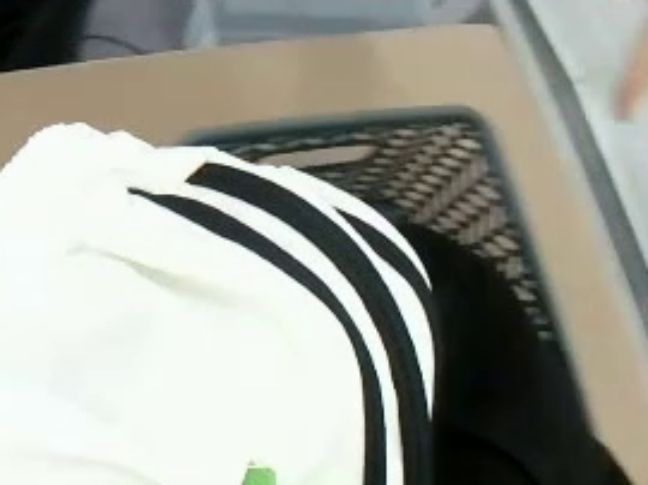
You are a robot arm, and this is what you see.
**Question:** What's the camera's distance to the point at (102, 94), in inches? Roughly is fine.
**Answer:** Around 24 inches

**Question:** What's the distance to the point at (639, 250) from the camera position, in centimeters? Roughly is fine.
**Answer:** Around 194 centimeters

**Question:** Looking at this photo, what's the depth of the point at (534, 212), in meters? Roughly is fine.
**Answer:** Around 0.72 meters

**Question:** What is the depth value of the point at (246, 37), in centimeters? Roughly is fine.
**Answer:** Around 172 centimeters

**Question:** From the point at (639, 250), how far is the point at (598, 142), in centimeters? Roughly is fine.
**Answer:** Around 27 centimeters

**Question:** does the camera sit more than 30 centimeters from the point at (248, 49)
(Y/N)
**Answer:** Y

